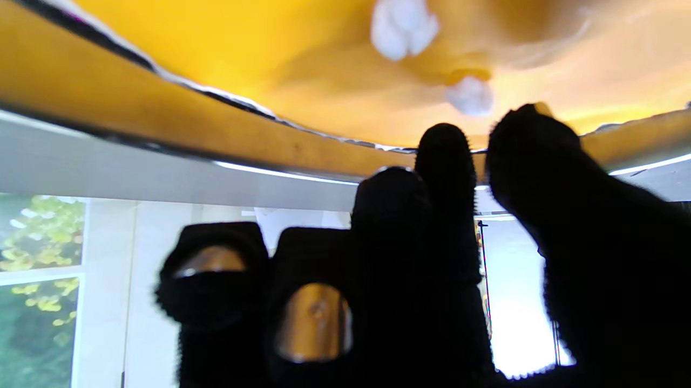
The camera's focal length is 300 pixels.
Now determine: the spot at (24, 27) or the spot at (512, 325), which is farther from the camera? The spot at (512, 325) is the farther one.
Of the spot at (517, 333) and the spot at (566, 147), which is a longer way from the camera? The spot at (517, 333).
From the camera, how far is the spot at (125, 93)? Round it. 6cm from the camera.
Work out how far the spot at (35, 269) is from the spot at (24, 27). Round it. I get 35cm.
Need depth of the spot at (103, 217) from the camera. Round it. About 32cm.
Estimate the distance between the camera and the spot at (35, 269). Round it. It's about 28cm away.
